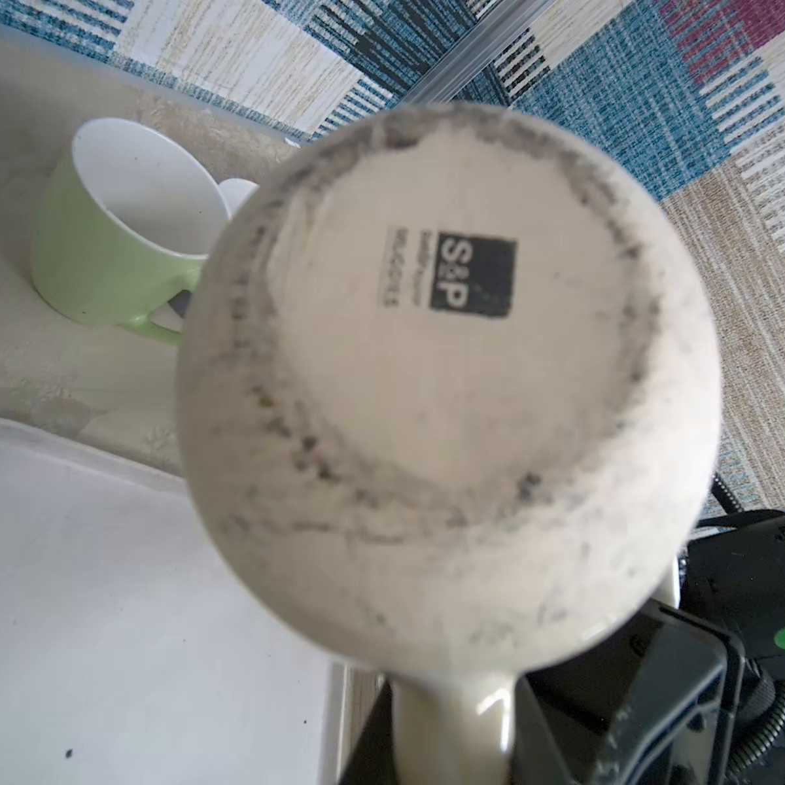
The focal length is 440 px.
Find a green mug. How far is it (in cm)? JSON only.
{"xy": [103, 258], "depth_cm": 23.7}
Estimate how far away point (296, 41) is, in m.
0.49
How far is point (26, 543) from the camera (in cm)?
22.2
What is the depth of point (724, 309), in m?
0.55
